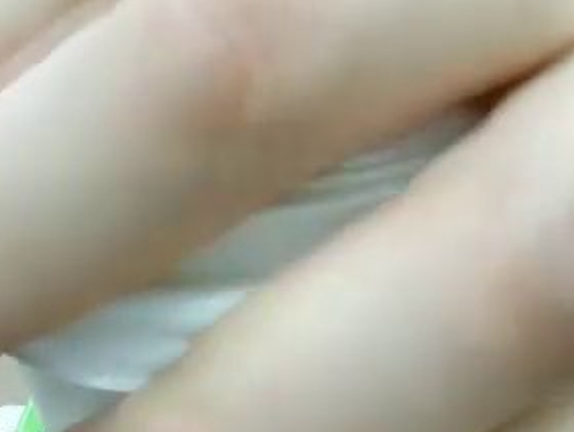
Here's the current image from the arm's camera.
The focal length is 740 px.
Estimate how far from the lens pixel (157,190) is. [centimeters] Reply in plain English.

From the look of it, pixel (157,190) is 6.3 cm from the camera.

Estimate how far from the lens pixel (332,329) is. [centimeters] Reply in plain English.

From the look of it, pixel (332,329) is 6.4 cm from the camera.

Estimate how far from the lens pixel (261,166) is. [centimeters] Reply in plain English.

From the look of it, pixel (261,166) is 6.5 cm from the camera.

